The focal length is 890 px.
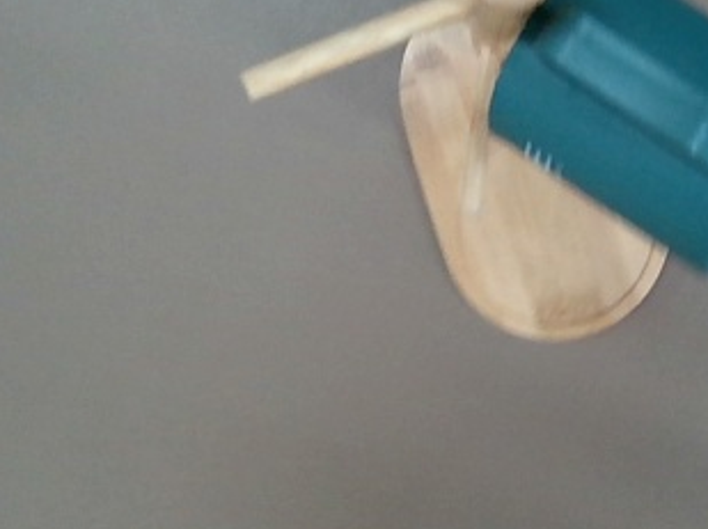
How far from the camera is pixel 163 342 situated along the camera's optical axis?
0.58m

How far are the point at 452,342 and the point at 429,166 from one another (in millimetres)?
111

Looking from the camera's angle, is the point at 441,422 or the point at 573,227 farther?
the point at 441,422

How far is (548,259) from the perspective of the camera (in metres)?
0.53

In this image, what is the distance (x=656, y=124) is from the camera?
257 mm

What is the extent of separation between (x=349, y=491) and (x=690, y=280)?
10.05 inches

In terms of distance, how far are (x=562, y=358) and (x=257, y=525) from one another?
0.22m

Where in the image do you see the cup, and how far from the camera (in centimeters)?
(661,113), 25.4 centimeters

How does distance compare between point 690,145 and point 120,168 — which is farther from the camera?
point 120,168

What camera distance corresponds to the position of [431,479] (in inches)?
22.46

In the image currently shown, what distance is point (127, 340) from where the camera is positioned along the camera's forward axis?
0.58 meters

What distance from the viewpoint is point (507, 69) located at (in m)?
0.29

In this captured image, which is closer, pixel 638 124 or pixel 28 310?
pixel 638 124

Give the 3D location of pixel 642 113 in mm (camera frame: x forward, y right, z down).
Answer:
(258, 87, -46)

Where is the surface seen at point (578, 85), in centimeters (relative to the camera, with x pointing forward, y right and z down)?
(27.0, 7.0, -5.6)

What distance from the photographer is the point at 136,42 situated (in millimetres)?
548

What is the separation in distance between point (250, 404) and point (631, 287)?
0.25 meters

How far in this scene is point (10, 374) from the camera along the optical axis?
0.59m
